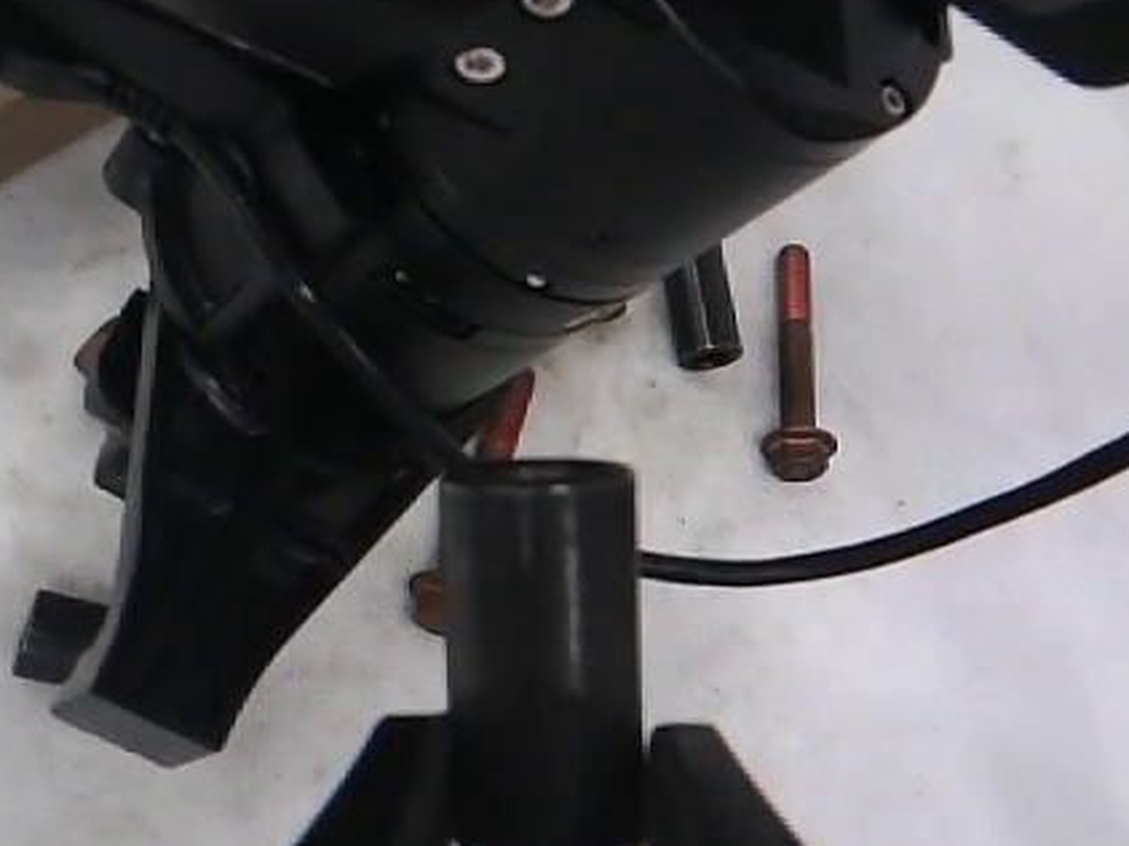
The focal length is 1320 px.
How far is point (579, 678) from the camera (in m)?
0.11
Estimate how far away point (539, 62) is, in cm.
14.0
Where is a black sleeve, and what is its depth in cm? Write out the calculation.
Pixel: (544, 630)
Opposite edges: (449, 669), (641, 661)
Size in the image = √((641 - 449)² + (669 - 661)²) = 192 px
Actual size ≈ 1.7 cm
Depth = focal length × actual size / size in the image = 1320 × 1.7 / 192 = 11.7 cm
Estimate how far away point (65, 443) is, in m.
0.29
